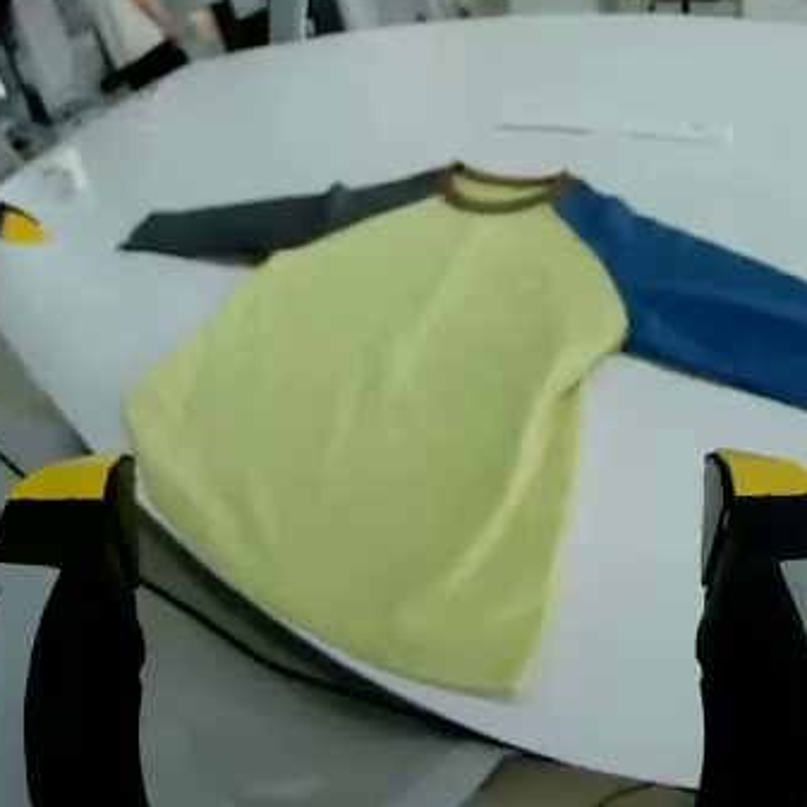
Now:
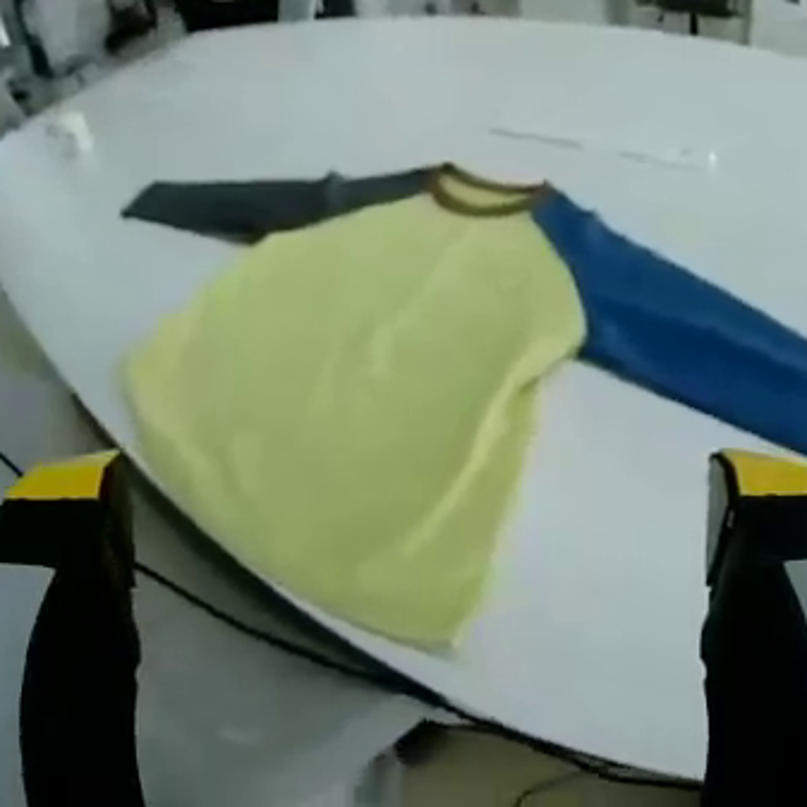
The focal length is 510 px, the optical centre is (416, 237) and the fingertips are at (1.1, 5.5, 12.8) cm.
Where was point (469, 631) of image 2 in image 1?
[530, 673]
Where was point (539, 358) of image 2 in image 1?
[579, 357]
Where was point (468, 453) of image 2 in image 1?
[509, 472]
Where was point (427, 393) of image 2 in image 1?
[458, 408]
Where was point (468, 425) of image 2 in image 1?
[507, 439]
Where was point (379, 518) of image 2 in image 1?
[416, 553]
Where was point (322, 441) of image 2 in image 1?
[346, 472]
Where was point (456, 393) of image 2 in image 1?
[489, 405]
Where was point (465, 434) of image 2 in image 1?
[505, 450]
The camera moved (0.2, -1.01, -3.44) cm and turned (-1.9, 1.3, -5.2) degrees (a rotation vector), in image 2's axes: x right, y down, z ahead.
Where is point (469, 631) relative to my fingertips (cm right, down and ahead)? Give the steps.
Match in image 1: (530, 673)
Lens distortion: too large to triangulate
Depth by eye ≈ 21.4 cm
Right of the camera ≈ 2.9 cm
Down from the camera ≈ 21.4 cm
From the fingertips = (right, down, depth) − fingertips = (2.9, 21.4, 21.4) − (1.1, 5.5, 12.8) = (1.8, 15.9, 8.6) cm
Would closing now pinch that exact spot? no
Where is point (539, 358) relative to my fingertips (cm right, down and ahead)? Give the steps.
Match in image 1: (579, 357)
Lens distortion: too large to triangulate
Depth by eye ≈ 35.3 cm
Right of the camera ≈ 8.9 cm
Down from the camera ≈ 8.7 cm
From the fingertips = (right, down, depth) − fingertips = (8.9, 8.7, 35.3) − (1.1, 5.5, 12.8) = (7.8, 3.2, 22.5) cm
Would closing now pinch that exact spot? no
